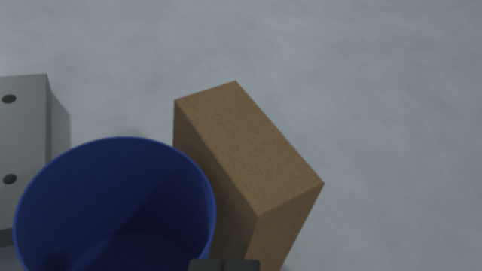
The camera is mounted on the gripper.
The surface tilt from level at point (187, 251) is 88 deg.
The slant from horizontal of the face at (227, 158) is 0 deg.
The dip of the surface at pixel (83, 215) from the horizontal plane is 89 deg.
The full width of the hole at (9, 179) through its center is 10 mm.
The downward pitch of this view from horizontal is 48 deg.
